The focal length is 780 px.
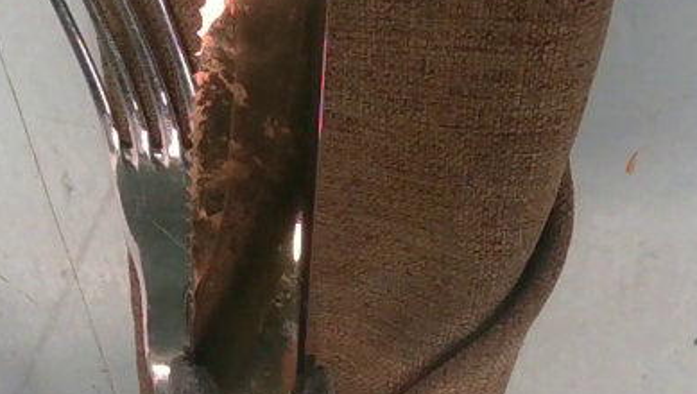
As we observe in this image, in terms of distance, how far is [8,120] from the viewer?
170 mm

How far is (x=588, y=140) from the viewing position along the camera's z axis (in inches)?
6.18

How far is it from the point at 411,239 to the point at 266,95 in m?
0.045

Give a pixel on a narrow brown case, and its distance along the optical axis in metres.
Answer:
(457, 129), 0.141 metres

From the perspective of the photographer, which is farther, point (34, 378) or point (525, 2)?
point (34, 378)

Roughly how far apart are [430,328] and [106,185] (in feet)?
0.260

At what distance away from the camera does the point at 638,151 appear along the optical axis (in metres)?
0.157

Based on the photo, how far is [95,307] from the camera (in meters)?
0.187

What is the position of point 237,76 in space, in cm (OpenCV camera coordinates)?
(-1.7, -1.8, 11.7)

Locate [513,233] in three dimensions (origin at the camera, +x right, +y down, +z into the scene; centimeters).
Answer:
(3.0, 0.7, 14.8)

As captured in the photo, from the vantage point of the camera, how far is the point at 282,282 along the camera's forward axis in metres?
0.127

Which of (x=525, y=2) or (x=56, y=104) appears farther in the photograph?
(x=56, y=104)

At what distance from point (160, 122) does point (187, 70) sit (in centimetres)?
1.3

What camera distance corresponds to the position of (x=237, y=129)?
119mm

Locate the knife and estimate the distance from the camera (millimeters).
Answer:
(276,165), 121 millimeters

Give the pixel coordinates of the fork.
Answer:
[149,165]

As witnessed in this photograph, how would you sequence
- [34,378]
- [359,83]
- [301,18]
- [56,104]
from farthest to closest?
[34,378], [56,104], [359,83], [301,18]

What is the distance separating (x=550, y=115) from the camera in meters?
0.141

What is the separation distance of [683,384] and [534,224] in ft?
0.195

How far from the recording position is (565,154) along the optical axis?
14.6 centimetres
